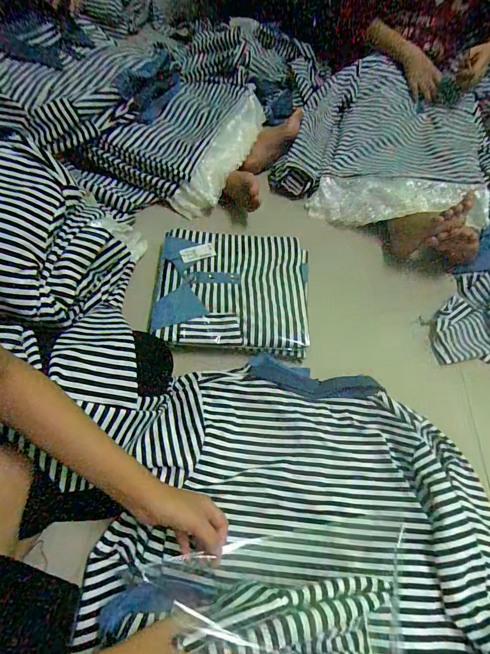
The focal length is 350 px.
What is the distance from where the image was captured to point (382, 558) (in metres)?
0.494

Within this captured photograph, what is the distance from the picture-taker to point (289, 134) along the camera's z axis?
898mm

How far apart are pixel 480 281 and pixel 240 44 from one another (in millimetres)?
981

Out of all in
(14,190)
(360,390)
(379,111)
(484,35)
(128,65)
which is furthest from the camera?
(484,35)

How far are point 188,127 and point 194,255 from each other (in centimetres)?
33.2

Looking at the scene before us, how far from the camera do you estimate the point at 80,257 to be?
0.517 m

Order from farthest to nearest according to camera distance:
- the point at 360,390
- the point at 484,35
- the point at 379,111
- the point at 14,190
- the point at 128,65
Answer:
the point at 484,35, the point at 379,111, the point at 128,65, the point at 360,390, the point at 14,190

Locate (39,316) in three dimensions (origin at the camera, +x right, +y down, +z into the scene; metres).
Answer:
(-0.274, -0.013, 0.473)

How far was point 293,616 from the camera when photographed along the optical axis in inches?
14.38

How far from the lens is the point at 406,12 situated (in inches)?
39.45

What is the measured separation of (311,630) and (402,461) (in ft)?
0.929

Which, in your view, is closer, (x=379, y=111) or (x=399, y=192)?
(x=399, y=192)

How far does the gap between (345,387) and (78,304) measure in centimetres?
46.1

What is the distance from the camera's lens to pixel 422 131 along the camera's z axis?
0.937 meters

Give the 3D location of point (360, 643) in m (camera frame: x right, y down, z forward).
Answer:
(0.139, 0.379, 0.424)

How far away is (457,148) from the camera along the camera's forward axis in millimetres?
937

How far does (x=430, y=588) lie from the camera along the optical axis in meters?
0.469

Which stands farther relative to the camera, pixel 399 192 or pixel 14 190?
pixel 399 192

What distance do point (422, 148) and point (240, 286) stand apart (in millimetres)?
661

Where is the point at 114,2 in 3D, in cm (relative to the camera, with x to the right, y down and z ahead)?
(-40.6, -101.1, 110.2)

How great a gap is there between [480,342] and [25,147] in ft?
2.844

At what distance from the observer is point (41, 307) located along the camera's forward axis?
46.7 centimetres

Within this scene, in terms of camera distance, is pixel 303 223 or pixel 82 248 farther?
pixel 303 223
